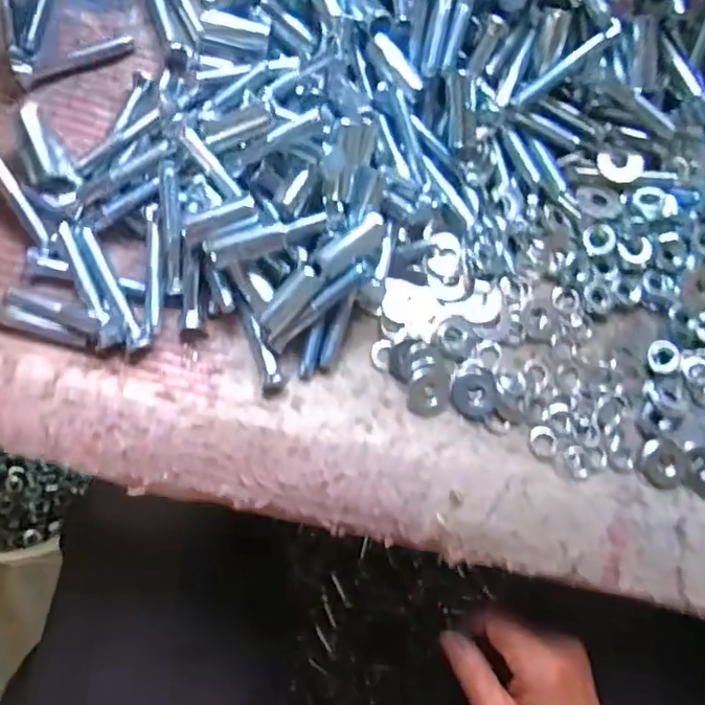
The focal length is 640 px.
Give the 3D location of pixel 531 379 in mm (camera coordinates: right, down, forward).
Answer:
(91, 14, 315)

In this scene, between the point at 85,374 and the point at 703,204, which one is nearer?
the point at 85,374

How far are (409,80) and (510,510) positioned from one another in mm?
211

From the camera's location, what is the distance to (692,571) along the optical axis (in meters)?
0.299

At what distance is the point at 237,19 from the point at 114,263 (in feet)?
0.446

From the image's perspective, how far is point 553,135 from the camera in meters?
0.315

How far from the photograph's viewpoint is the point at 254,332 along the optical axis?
306 mm

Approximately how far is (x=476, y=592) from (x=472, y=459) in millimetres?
512

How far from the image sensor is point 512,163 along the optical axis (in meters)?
0.323

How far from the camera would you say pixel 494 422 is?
0.309m

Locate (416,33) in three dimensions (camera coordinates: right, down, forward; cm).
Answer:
(3.2, -15.2, 31.3)

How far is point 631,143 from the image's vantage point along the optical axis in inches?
13.02

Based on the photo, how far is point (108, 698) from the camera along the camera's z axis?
0.363 m

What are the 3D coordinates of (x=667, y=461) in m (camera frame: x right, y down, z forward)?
(0.158, 0.056, 0.310)

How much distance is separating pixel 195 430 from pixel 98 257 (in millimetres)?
89

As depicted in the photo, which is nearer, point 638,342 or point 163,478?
point 163,478

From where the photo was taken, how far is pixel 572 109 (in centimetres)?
31.9

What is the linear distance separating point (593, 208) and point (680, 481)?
0.146 metres

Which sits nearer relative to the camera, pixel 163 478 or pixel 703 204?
pixel 163 478

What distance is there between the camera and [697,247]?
0.329m

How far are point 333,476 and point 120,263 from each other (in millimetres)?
141
